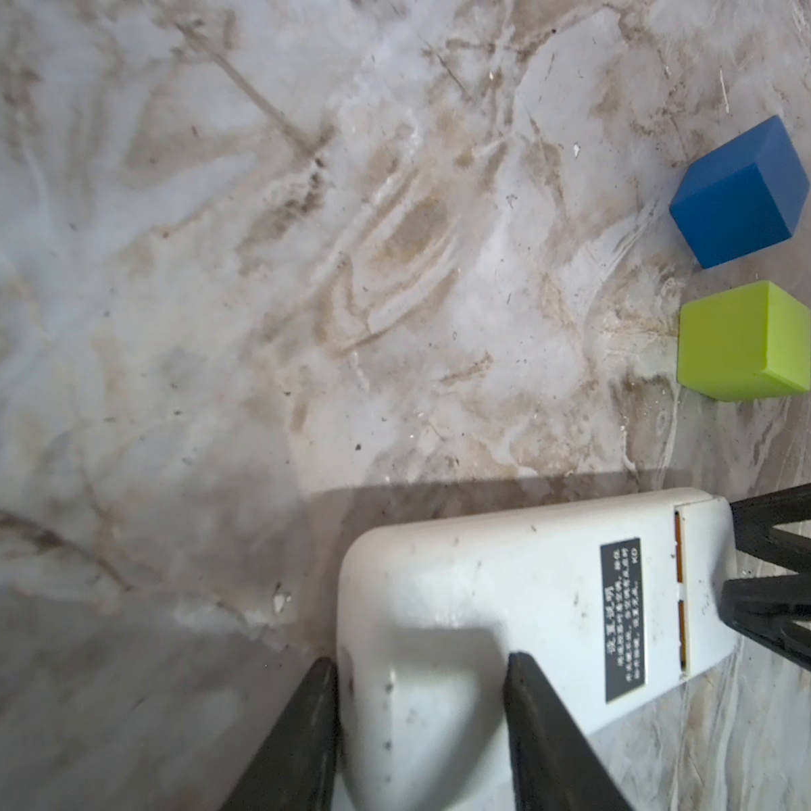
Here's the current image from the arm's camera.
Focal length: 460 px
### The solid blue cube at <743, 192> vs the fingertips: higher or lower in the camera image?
higher

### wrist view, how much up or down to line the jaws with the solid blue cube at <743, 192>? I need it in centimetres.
up by 8.4

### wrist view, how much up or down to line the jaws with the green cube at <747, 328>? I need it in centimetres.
up by 4.7

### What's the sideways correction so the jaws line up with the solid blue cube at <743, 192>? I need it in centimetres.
right by 11.3

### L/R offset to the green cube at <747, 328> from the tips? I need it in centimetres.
right by 11.1

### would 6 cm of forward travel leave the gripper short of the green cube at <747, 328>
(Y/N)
Y

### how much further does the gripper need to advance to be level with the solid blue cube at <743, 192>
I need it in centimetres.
11.1

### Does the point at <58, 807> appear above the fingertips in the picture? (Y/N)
N

